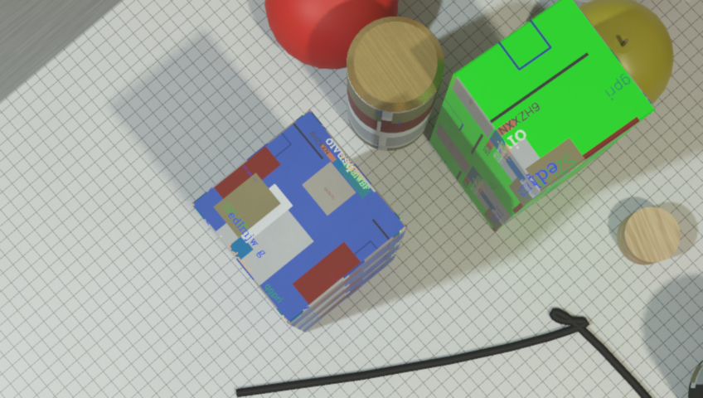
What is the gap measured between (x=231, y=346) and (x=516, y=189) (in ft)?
0.76

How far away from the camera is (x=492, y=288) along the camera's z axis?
0.78 m

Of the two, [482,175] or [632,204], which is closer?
[482,175]

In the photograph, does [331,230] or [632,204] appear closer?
[331,230]

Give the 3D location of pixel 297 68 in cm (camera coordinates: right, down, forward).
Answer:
(-3.5, -8.5, 79.5)

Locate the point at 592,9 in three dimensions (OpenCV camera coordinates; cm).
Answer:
(14.6, -11.4, 73.9)

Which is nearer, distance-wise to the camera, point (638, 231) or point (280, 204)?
point (280, 204)

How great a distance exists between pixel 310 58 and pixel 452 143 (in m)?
0.10

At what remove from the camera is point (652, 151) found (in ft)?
2.58

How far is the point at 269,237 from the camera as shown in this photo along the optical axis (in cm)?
57.3

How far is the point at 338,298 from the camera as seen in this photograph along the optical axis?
69.3 centimetres

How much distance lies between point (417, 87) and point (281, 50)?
166 mm

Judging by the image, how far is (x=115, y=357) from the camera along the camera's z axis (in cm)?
77.1

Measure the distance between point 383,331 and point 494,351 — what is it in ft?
0.23

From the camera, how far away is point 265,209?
1.884 ft

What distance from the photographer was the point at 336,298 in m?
0.68

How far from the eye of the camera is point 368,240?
1.878 ft
